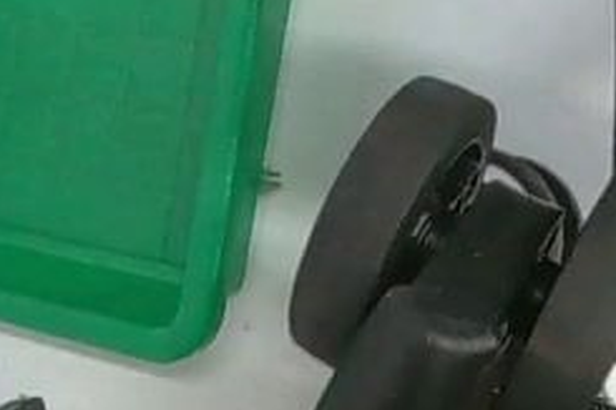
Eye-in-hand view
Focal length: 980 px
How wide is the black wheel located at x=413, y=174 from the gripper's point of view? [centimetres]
Close to 1.9 cm.
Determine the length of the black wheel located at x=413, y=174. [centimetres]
5.0 cm, roughly.
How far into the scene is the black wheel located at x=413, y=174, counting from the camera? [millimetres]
That's 153 mm.
